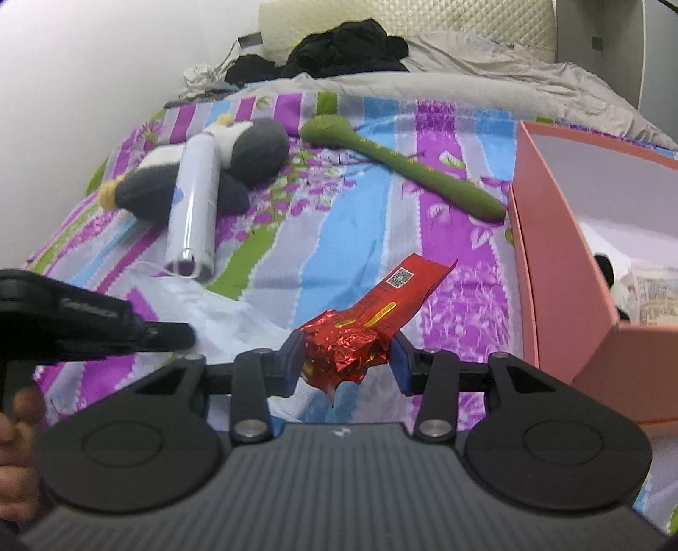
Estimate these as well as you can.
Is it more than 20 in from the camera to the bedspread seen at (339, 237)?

No

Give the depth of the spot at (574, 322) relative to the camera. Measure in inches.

Close to 4.9 in.

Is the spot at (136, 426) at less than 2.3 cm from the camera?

No

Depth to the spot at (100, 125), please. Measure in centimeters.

Maybe 99.8 cm.

